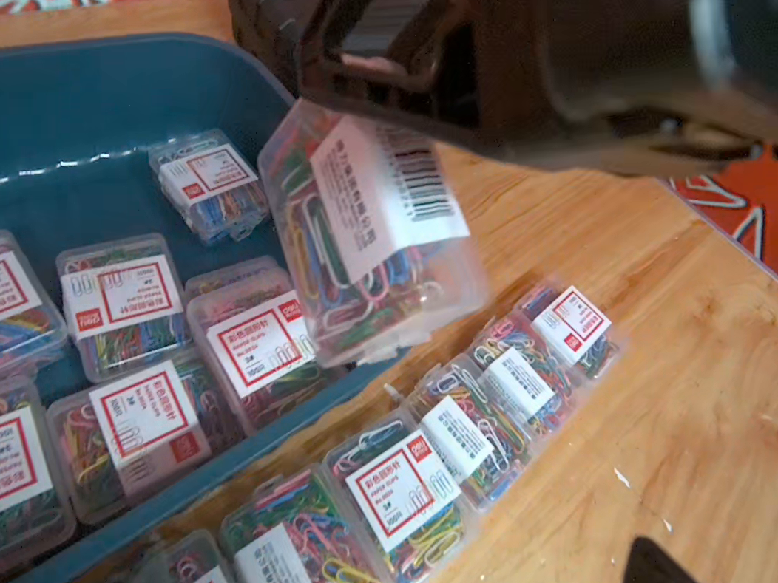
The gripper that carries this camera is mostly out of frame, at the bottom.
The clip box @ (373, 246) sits 0.081 m from the gripper's fingertips.
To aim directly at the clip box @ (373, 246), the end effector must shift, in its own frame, up.
